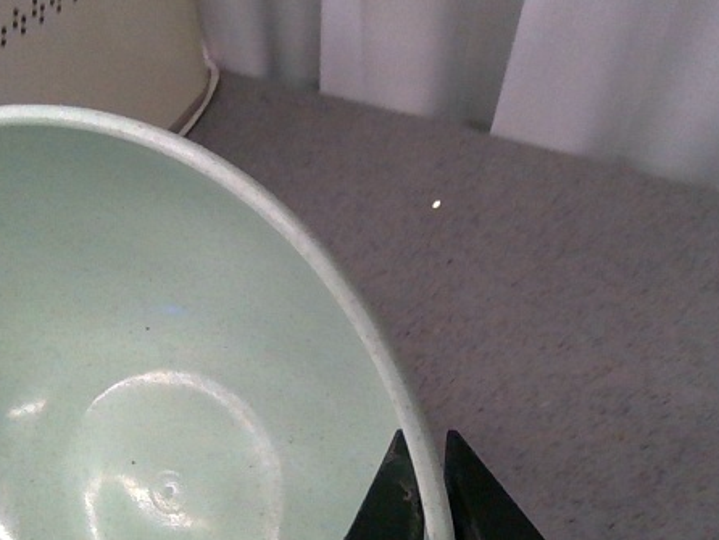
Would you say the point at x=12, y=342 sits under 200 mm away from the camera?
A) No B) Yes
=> B)
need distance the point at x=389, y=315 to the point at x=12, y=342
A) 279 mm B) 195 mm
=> A)
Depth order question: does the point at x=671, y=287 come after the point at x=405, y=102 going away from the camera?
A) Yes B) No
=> B)
